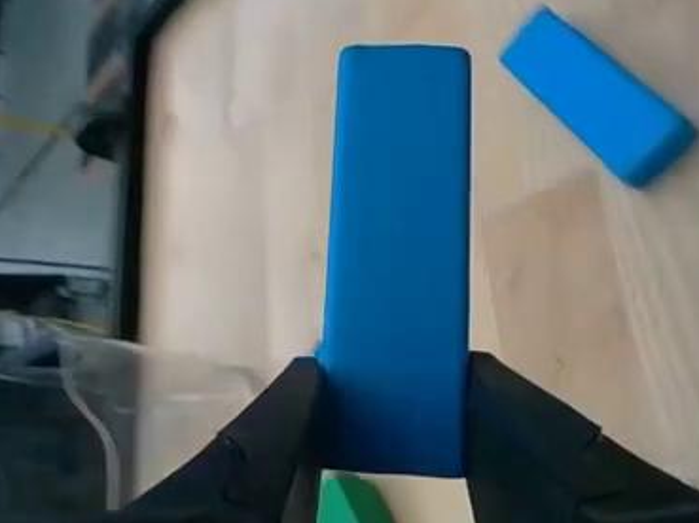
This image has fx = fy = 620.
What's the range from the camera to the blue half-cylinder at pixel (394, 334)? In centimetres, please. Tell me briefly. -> The depth of the blue half-cylinder at pixel (394, 334) is 10.0 centimetres.
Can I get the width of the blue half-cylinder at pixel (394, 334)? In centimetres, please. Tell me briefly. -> Side to side, the width of the blue half-cylinder at pixel (394, 334) is about 2.3 centimetres.
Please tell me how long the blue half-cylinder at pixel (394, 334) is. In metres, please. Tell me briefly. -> Judging from the image, the blue half-cylinder at pixel (394, 334) is about 0.074 metres long.
